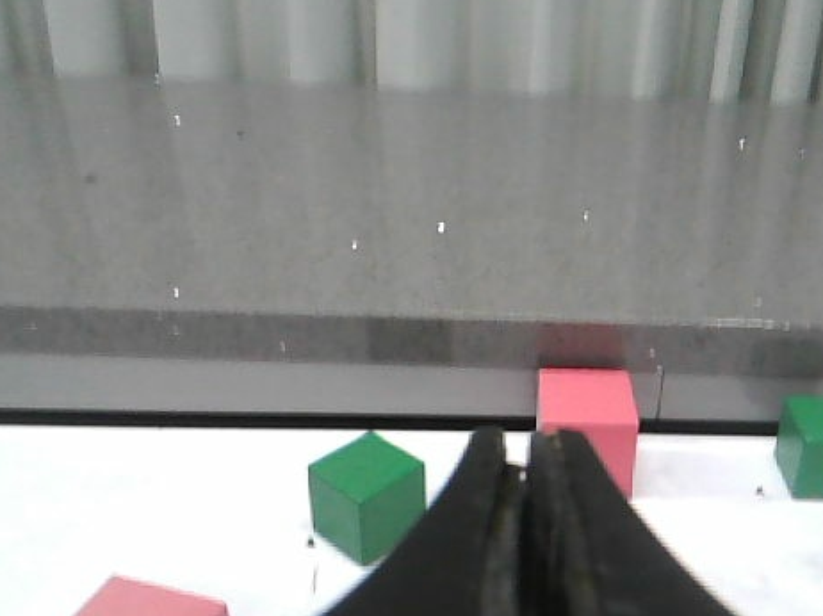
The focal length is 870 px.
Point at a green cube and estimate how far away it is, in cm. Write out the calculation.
Location: (367, 485)
Edges: (328, 540), (397, 447)
Span in the image = √((397 − 328)² + (540 − 447)²) = 116 px
True span ≈ 6.4 cm
Depth = focal length × true span ÷ span in the image = 870 × 6.4 ÷ 116 = 48.0 cm
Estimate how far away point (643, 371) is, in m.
0.58
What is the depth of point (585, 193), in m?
0.78
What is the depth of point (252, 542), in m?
0.50
